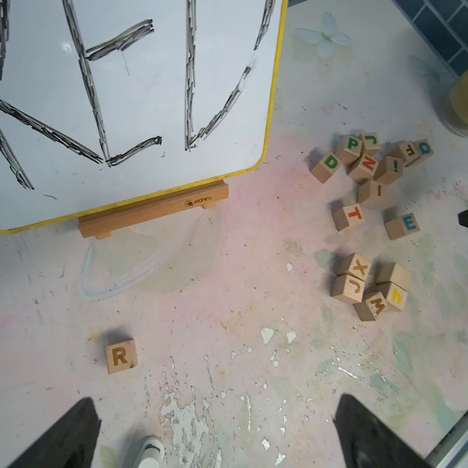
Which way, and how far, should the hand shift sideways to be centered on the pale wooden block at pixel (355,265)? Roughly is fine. Right: 201 mm.
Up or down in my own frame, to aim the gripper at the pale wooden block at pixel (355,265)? Down.
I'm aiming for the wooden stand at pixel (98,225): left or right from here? Left.
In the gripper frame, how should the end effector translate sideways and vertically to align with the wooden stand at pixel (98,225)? Left: 140 mm / down: 28 mm.
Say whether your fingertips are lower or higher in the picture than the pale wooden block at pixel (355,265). Lower.
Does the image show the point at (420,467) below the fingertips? Yes.
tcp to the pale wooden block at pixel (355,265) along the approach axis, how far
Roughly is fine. About 264 mm.
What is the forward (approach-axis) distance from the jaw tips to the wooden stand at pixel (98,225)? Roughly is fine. About 229 mm.
